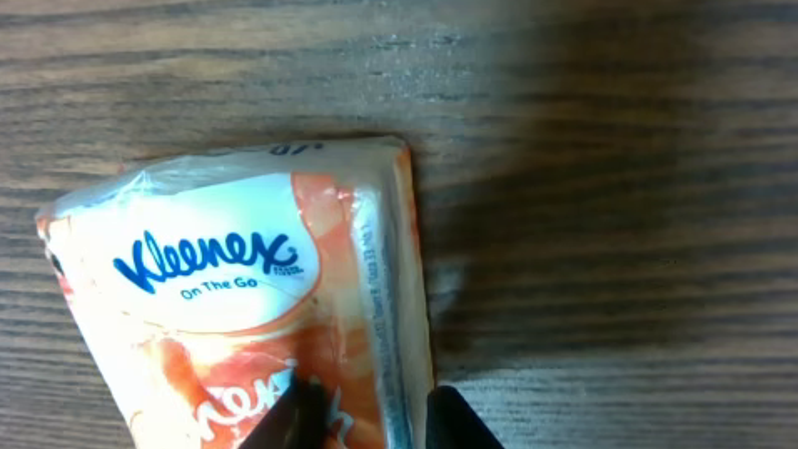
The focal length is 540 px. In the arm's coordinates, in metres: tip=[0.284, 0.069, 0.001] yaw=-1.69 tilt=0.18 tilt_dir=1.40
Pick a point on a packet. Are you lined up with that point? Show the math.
Packet: pixel (237, 254)
Spot straight below the gripper: (378, 411)
Offset right in the image ≈ -0.019 m
Offset up in the image ≈ 0.034 m
Image right, in the arm's axes = (cos(yaw), sin(yaw)) = (cos(-1.69), sin(-1.69)) = (-0.119, -0.993)
Image up, in the arm's axes = (-sin(yaw), cos(yaw)) = (0.993, -0.119)
Move = offset right × image right + offset up × image up = -0.019 × (-0.119, -0.993) + 0.034 × (0.993, -0.119) = (0.036, 0.015) m
Target = tip + move = (0.284, 0.069) + (0.036, 0.015) = (0.320, 0.084) m
Distance to move = √(0.036² + 0.015²) = 0.039 m
Lined up (within 0.02 m)? 0.039 ≥ 0.02, so no
